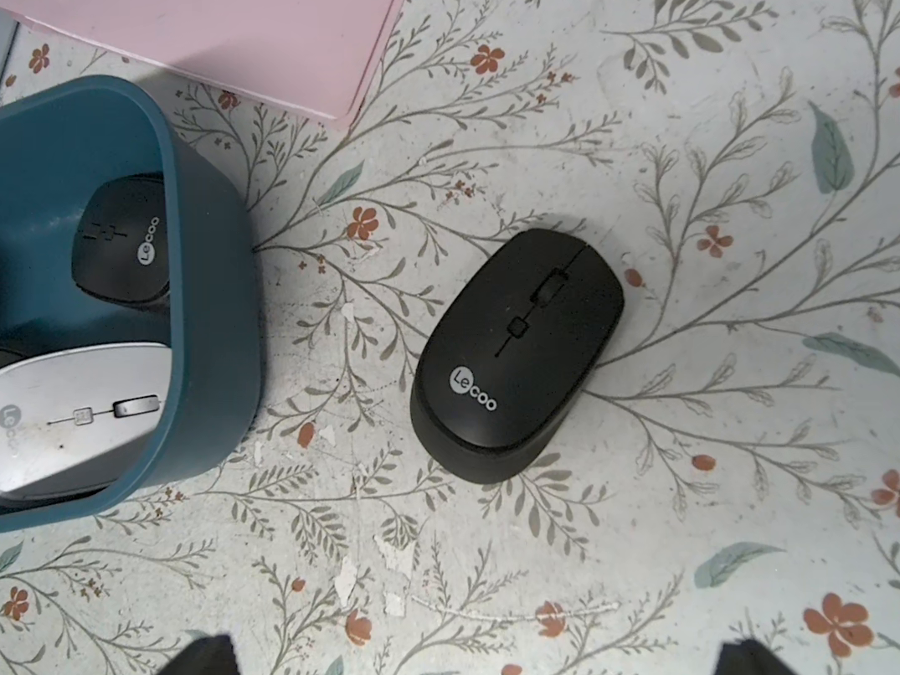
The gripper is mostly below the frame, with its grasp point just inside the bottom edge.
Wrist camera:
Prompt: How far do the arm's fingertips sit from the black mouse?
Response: 5 in

